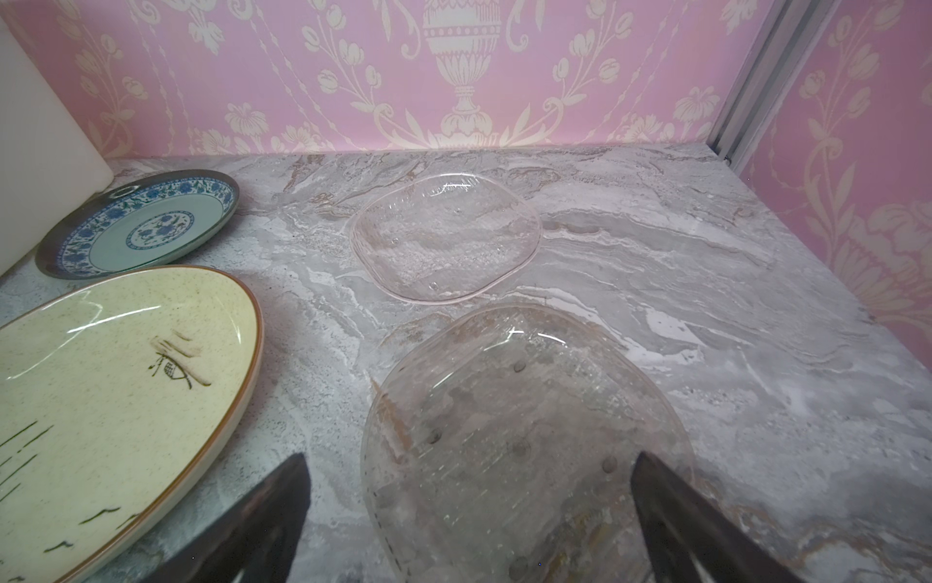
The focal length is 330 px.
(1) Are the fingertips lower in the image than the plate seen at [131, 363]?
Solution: Yes.
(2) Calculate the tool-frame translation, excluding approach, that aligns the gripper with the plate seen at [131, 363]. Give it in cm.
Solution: 21.7 centimeters to the left; 4.7 centimeters down.
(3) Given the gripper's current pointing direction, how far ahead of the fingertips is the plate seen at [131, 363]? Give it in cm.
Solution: About 10.2 centimeters.
